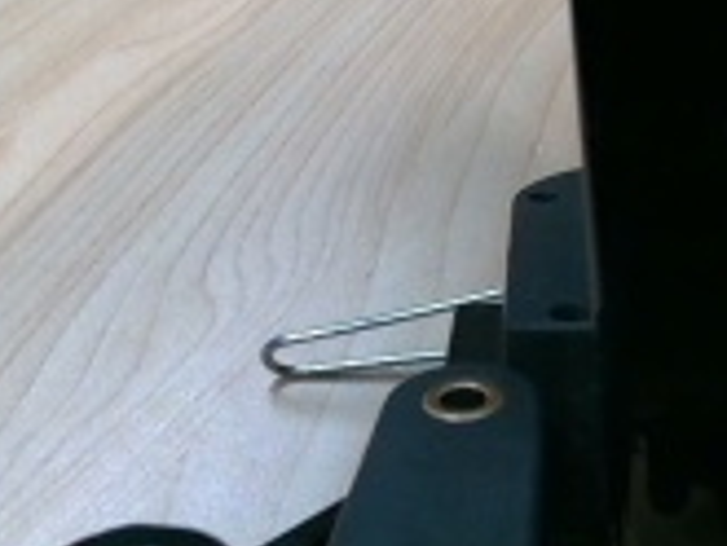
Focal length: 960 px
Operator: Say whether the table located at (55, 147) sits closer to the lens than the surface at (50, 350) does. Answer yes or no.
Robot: No
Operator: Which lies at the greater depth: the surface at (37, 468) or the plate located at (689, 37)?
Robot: The surface at (37, 468)
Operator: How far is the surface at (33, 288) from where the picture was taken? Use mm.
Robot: Approx. 237mm
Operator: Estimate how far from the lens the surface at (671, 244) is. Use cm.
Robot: Approx. 6.6cm
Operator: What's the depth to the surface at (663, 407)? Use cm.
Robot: Approx. 7.2cm
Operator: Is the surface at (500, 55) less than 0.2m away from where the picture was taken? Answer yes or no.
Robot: No
